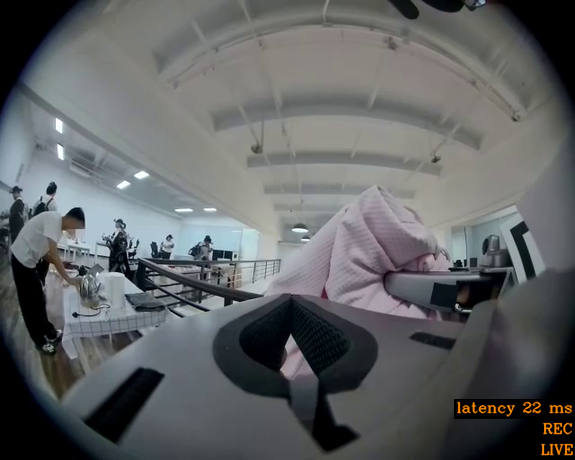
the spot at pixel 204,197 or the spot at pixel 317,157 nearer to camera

The spot at pixel 204,197.

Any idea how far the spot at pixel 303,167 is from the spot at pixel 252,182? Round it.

5 ft.

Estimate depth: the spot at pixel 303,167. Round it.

12 ft.

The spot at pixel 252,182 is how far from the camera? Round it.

14 ft.

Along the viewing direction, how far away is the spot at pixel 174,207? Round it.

16 ft.

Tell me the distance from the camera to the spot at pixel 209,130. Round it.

7 ft.

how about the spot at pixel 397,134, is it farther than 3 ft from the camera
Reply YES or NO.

YES.

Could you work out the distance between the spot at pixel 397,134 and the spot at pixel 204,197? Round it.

13 ft.

